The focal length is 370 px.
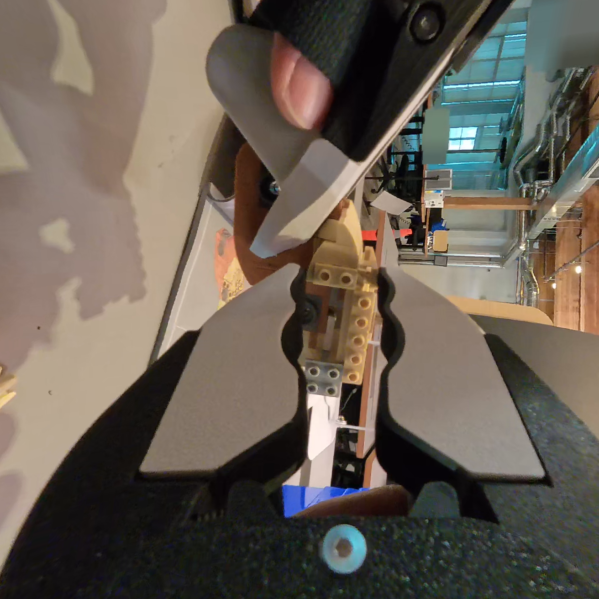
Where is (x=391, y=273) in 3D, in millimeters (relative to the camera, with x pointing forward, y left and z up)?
(115, -31, 8)

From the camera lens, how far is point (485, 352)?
0.084 metres

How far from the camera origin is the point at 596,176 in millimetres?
3888

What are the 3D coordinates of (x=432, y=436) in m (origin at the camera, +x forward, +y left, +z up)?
(0.067, -0.026, -0.026)

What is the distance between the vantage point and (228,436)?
0.231ft

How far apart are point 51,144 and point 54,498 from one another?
155mm

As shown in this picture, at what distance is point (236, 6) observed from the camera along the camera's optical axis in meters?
0.284

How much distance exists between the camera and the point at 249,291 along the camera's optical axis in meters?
0.112

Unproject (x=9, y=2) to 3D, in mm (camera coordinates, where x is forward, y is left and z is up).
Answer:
(150, 105, 110)

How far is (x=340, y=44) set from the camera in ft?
0.302

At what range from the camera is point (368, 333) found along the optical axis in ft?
0.468

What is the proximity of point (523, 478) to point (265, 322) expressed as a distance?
0.217ft

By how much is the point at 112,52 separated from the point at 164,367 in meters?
0.181

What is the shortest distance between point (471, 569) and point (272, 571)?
26 millimetres

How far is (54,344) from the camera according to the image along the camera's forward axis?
0.578ft

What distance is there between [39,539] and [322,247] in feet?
0.346

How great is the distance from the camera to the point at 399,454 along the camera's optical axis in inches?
2.75
